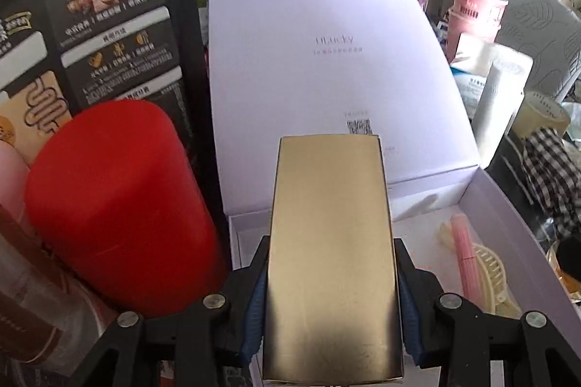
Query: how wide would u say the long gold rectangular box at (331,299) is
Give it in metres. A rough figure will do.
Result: 0.04 m
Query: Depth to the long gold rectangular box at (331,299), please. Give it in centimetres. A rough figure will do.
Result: 9 cm
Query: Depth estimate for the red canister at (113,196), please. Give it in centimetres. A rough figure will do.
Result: 10 cm
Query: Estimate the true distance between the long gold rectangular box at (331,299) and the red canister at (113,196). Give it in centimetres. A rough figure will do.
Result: 10 cm
